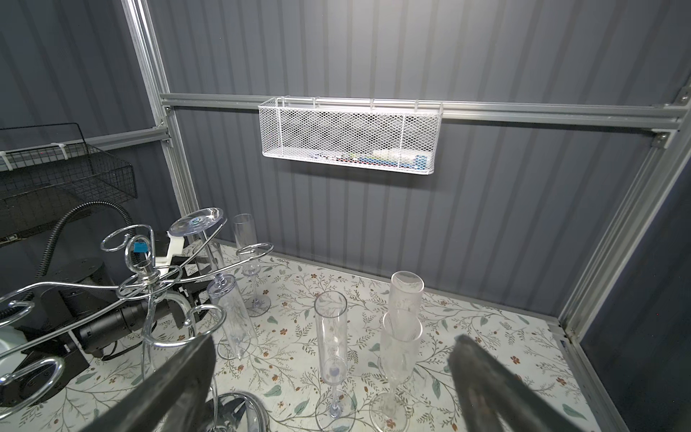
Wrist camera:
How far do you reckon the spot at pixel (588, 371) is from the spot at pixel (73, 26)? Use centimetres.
Approximately 136.1 cm
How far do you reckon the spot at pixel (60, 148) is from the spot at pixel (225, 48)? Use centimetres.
Approximately 44.4 cm
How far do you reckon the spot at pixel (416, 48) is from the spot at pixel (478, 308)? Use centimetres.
Approximately 60.6 cm
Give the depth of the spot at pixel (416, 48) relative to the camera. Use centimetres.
Approximately 50.2 cm
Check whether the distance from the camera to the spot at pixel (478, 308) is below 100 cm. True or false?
True
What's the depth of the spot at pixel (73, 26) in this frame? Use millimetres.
Approximately 566 mm
